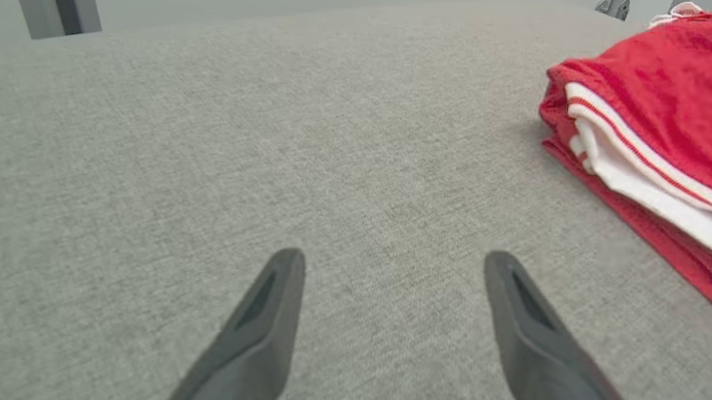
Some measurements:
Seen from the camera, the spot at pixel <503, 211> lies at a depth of 0.177 m.
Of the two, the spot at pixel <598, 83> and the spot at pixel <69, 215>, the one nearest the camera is the spot at pixel <69, 215>.
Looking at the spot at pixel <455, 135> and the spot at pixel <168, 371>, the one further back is the spot at pixel <455, 135>.
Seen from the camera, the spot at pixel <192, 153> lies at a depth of 0.191 m.
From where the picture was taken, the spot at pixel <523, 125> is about 0.228 m away.
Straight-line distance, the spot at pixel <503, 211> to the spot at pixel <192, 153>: 0.120 m.
